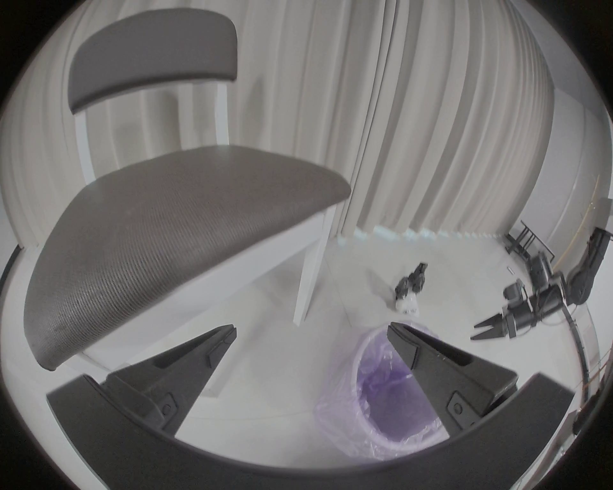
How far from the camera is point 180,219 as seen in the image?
0.091m

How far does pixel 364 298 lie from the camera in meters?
0.598

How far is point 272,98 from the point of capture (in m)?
0.412

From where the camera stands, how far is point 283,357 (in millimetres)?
406

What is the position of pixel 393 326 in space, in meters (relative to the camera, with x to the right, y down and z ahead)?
(0.048, 0.045, 0.080)

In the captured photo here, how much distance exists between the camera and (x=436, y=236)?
1.077 metres

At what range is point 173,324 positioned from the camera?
0.110m

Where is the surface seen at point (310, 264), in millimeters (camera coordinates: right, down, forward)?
(7, 33, 307)

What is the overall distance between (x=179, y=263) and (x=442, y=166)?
3.704 feet

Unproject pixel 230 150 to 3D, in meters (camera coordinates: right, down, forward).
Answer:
(-0.151, -0.192, 0.282)

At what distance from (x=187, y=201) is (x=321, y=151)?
0.581 metres

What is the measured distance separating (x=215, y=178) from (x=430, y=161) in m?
0.953

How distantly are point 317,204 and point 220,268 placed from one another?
0.357 feet

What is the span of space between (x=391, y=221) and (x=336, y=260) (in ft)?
1.555

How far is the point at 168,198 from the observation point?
0.108 m

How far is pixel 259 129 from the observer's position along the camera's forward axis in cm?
48.6

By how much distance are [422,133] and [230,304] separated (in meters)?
1.097

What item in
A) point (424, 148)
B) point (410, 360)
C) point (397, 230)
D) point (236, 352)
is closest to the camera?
point (410, 360)

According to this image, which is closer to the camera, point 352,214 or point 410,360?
point 410,360

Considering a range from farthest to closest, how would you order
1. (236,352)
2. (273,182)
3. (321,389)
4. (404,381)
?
(236,352), (321,389), (404,381), (273,182)

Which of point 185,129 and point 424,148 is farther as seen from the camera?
point 424,148

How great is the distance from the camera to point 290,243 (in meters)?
0.198

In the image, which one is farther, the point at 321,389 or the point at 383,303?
the point at 383,303
